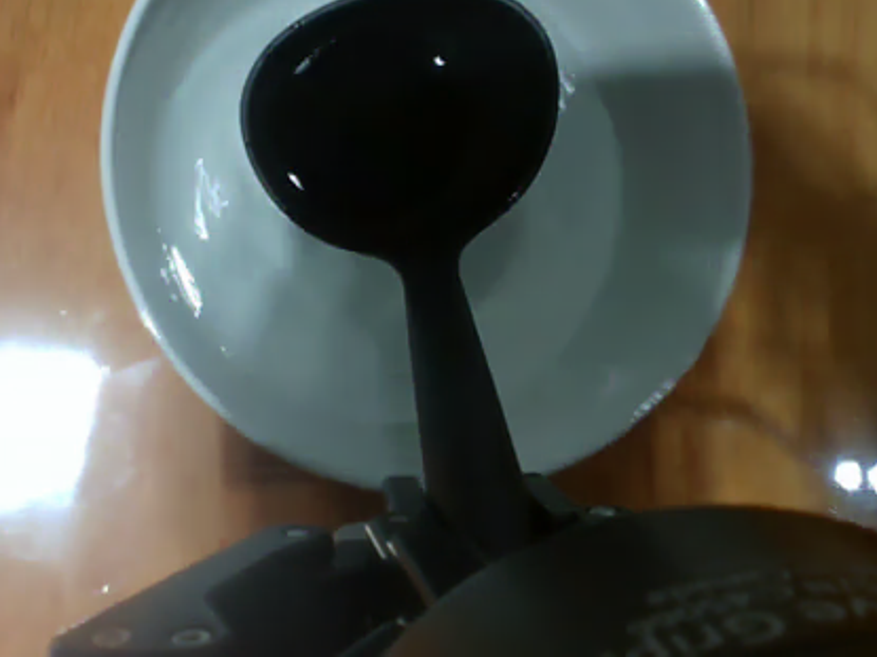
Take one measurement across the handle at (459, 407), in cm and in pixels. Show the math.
True size ≈ 1.5 cm
Edge pixels: (419, 420), (498, 396)
Size in pixels = √((498 − 419)² + (420 − 396)²) = 83 px
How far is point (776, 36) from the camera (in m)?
0.364
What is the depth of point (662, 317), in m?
0.281
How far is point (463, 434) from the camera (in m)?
0.165
